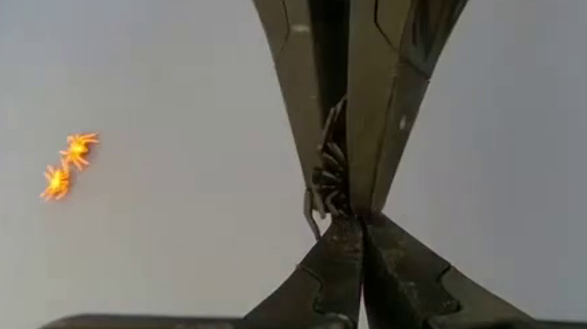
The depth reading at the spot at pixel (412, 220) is 22.8 centimetres.
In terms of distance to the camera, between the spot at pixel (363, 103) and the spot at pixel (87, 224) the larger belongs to the spot at pixel (87, 224).
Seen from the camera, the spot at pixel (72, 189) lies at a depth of 33.7 centimetres.
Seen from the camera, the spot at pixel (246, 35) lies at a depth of 31.2 centimetres.
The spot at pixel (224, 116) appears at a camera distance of 29.9 centimetres.
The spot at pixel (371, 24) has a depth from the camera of 8.7 centimetres.
